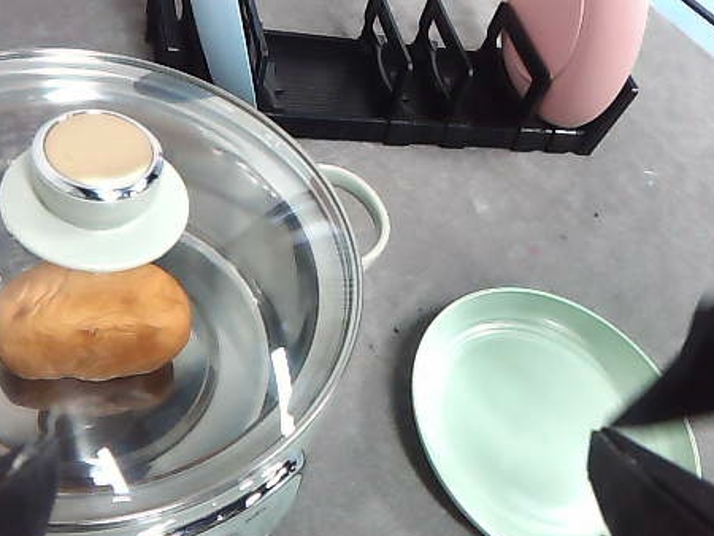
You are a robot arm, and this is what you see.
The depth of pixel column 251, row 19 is 0.549 metres.
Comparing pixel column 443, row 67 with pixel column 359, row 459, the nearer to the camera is pixel column 359, row 459.
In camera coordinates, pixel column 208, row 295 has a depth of 0.429 metres.
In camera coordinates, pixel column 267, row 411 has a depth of 0.303 metres.
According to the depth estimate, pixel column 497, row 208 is 0.613 metres from the camera.
